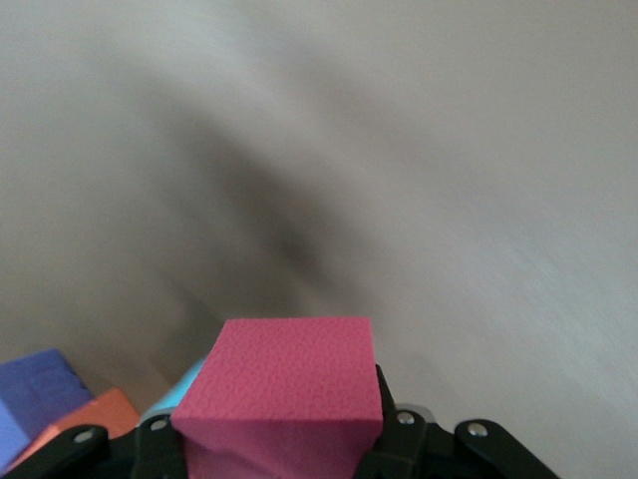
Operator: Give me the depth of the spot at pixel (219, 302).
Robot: 28.7 cm
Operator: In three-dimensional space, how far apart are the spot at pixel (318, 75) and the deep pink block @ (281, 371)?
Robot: 21.8 cm
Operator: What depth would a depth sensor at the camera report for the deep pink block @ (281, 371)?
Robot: 12.2 cm
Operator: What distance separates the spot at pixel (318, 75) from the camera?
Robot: 27.1 cm
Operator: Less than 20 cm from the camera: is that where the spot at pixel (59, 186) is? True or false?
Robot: false
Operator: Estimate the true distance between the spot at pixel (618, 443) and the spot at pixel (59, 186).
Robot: 44.1 cm
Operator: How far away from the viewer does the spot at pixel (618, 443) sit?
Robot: 23.7 cm
